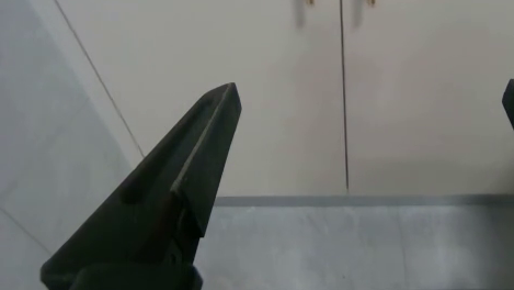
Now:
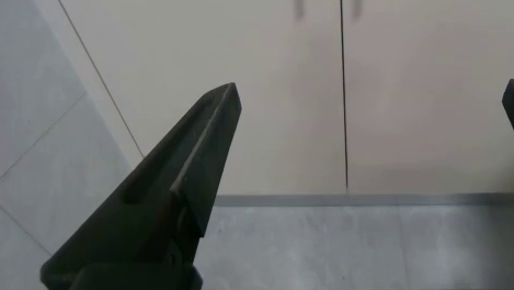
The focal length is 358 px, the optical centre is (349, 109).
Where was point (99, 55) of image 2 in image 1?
[100, 61]
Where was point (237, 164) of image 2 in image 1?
[238, 166]
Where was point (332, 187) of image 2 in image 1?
[332, 187]
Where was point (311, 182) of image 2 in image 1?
[312, 184]
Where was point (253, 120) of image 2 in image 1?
[254, 124]
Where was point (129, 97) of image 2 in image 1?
[131, 101]
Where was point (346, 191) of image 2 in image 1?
[346, 192]
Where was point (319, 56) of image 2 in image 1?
[319, 62]
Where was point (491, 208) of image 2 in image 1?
[490, 208]
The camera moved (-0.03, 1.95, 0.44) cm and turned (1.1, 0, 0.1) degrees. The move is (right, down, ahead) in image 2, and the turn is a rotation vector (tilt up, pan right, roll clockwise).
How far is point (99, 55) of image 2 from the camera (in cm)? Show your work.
Match in image 1: (100, 61)
Lens distortion: too large to triangulate
Depth by eye ≈ 54.2 cm
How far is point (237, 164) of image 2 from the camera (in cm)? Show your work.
Match in image 1: (238, 166)
Lens distortion: small
With the camera's turn undone = (238, 166) rotated by (-1.1, 0, -0.1) degrees = (238, 173)
Disparity in y = 173 − 164 = 9 px, too small to triangulate
Depth by eye ≈ 69.5 cm
